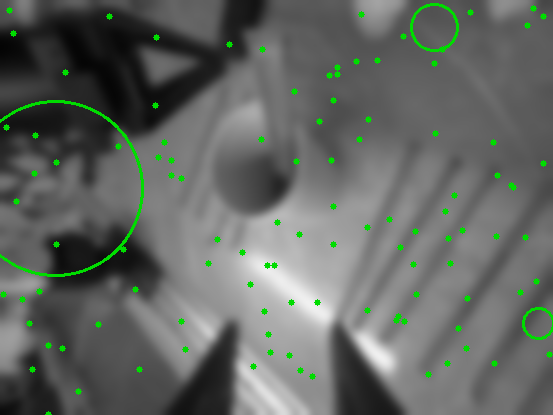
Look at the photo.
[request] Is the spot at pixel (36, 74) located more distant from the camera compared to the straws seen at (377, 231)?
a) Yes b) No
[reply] b
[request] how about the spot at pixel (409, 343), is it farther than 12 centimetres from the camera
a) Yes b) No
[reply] a
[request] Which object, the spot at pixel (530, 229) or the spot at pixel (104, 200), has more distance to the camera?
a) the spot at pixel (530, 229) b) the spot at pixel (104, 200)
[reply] b
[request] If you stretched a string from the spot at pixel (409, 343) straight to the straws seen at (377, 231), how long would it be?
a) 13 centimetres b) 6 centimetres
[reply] a
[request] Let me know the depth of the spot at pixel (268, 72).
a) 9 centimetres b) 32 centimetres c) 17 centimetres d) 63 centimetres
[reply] c
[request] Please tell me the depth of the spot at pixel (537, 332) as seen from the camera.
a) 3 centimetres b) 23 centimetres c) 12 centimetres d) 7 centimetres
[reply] b
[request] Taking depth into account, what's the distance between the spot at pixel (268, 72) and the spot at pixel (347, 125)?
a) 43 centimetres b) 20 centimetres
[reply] b
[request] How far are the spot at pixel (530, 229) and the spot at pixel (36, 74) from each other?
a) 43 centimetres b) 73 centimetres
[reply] a
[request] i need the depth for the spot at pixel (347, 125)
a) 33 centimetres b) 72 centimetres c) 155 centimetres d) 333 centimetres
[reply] a
